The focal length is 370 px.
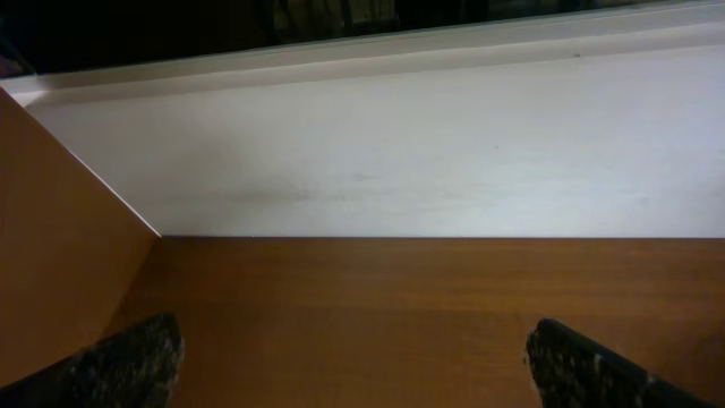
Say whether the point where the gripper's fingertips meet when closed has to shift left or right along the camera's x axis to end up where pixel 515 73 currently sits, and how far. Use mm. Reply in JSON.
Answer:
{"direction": "right", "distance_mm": 189}

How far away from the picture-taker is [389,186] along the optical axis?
637 millimetres

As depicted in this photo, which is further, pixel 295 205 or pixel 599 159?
pixel 295 205

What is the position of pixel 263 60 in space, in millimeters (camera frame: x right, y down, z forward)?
(-140, -203, 515)

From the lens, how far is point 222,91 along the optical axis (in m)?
0.53

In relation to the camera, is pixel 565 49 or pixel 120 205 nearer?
pixel 565 49

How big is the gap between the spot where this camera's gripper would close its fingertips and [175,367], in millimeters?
48

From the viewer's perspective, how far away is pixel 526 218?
65.8 centimetres

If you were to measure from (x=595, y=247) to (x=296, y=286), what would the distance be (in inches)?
21.96

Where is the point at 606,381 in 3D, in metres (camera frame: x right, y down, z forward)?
(0.047, 0.034, 0.071)

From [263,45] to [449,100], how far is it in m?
0.28

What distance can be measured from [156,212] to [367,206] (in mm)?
469

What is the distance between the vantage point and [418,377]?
56.7 cm

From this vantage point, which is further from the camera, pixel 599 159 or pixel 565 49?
pixel 599 159

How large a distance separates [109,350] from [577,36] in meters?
0.52

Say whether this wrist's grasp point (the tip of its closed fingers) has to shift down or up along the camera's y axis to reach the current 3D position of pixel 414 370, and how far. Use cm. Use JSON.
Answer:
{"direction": "down", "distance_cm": 22.6}

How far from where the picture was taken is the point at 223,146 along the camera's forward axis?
61.4 centimetres

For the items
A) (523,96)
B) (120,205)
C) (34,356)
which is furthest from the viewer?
(120,205)

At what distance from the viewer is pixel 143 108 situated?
0.57 metres

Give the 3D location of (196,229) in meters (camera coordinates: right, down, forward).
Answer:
(-0.376, 0.055, 0.827)

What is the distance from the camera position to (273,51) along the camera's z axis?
518 millimetres

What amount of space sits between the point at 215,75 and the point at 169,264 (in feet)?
1.56

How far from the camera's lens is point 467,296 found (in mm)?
641

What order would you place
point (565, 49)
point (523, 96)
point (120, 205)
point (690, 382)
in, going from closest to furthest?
point (565, 49) → point (523, 96) → point (690, 382) → point (120, 205)

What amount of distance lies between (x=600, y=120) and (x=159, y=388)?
56.3 centimetres

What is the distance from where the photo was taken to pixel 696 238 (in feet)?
2.09

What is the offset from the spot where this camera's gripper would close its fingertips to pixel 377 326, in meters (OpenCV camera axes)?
(0.026, 0.176, 0.536)
